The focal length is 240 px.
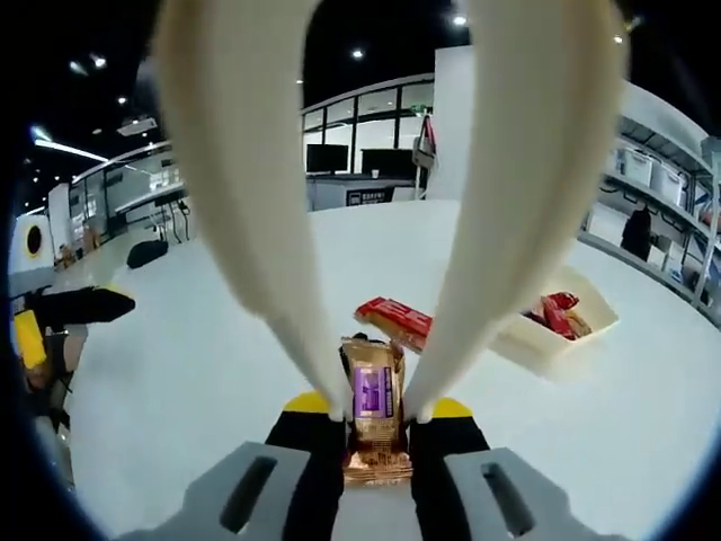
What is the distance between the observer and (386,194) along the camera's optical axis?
7.262ft

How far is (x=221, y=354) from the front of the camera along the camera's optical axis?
0.144 metres

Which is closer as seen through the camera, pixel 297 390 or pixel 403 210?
pixel 297 390

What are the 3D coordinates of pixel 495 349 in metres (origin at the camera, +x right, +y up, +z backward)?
(0.096, -0.052, -0.166)

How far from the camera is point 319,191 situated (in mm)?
2152

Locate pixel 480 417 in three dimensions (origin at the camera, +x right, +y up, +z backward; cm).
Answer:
(6.3, -7.9, -11.4)

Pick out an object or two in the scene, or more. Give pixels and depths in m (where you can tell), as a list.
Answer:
- cream container (542,351): 0.142 m
- purple label (376,388)
- red bar (392,320): 0.175 m

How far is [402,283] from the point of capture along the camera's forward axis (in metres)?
0.260

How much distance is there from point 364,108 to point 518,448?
4.384 meters

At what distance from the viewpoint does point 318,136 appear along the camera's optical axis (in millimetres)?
4026

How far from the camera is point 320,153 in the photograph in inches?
92.26

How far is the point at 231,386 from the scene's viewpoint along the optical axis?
0.401 feet

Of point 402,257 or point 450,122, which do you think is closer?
point 402,257

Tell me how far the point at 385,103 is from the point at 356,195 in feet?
7.600

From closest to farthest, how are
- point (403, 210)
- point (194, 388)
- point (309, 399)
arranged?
point (309, 399) → point (194, 388) → point (403, 210)

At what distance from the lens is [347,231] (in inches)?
17.04

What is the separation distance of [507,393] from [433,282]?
0.159 metres

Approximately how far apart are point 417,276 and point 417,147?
7.913ft
